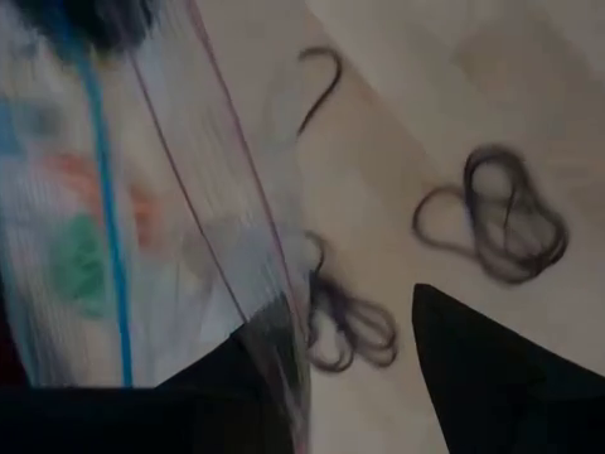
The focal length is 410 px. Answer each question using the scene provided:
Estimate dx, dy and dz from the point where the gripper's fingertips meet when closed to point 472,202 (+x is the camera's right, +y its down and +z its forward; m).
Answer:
(0.078, -0.034, 0.115)

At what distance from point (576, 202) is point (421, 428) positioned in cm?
17.1

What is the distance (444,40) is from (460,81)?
0.024m

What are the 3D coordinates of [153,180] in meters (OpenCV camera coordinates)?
(-0.125, -0.039, 0.353)

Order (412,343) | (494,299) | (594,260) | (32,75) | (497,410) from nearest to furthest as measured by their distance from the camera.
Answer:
(497,410)
(594,260)
(494,299)
(412,343)
(32,75)

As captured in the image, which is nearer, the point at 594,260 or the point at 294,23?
the point at 594,260

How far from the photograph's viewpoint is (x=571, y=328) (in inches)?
8.17

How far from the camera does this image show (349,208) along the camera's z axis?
26.3 centimetres

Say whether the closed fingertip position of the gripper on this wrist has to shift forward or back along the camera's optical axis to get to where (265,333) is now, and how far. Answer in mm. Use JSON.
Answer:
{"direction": "back", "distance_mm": 33}

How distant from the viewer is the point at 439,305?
88mm

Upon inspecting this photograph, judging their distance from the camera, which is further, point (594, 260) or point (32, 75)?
point (32, 75)

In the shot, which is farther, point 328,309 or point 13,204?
point 13,204

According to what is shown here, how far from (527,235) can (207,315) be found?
253mm

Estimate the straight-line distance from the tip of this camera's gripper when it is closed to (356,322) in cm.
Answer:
17.4

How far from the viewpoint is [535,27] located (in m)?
0.193

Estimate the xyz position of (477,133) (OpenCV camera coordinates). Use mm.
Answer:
(95, -51, 216)

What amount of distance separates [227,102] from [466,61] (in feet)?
0.544

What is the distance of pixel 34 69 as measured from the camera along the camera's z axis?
0.409 meters

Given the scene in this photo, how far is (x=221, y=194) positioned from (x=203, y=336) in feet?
0.415

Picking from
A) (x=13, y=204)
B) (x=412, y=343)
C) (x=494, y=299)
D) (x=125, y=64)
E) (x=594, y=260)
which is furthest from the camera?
(x=13, y=204)

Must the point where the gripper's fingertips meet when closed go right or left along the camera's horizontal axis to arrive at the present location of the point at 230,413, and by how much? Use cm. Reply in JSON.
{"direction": "left", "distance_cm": 2.5}

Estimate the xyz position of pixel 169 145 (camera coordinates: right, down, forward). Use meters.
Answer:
(-0.106, -0.065, 0.335)

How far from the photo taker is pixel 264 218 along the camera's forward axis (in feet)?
0.983

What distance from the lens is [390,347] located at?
26.5cm

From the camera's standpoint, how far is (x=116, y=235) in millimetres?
354

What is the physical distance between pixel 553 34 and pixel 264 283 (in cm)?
23.6

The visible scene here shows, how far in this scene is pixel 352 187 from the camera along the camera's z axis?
0.852 feet
